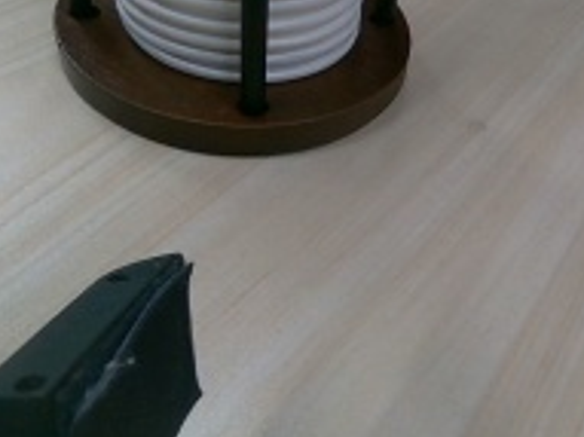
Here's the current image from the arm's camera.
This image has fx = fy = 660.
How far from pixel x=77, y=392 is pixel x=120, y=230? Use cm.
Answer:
9.9 centimeters
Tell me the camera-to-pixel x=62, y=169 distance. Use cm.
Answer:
17.5 centimeters
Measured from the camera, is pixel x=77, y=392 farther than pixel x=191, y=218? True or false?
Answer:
false
